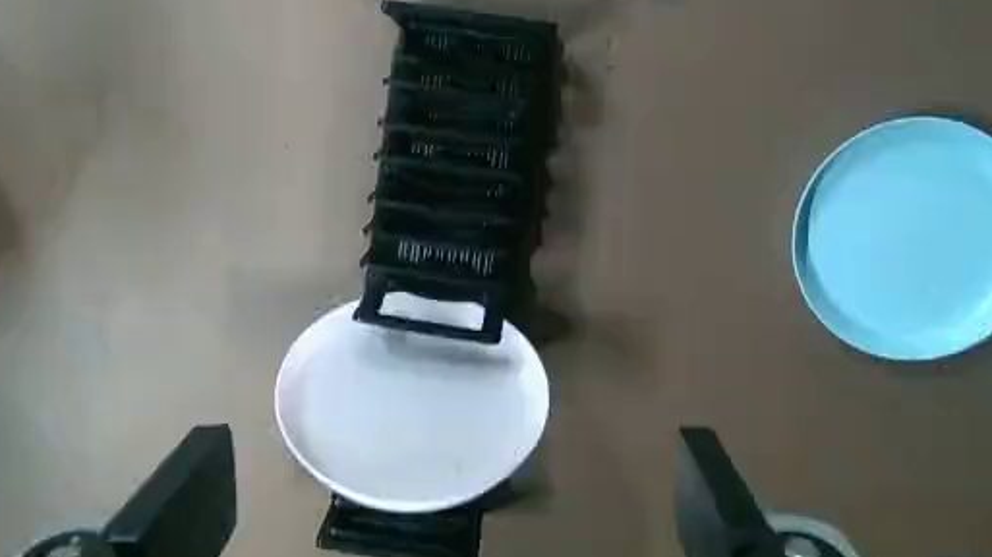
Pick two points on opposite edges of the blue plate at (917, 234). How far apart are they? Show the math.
Real size ≈ 18.5 cm
Opposite edges: (918, 117), (918, 358)
Size in the image = 358 − 117 = 241 px
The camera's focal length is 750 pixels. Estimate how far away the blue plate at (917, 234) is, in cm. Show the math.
Distance = focal length × real size ÷ size in the image = 750 × 18.5 ÷ 241 = 57.6 cm
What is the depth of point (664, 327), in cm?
59.0
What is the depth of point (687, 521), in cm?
12.9
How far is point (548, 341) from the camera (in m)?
0.60
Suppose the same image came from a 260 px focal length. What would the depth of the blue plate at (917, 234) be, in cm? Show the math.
Distance = focal length × real size ÷ size in the image = 260 × 18.5 ÷ 241 = 20.0 cm
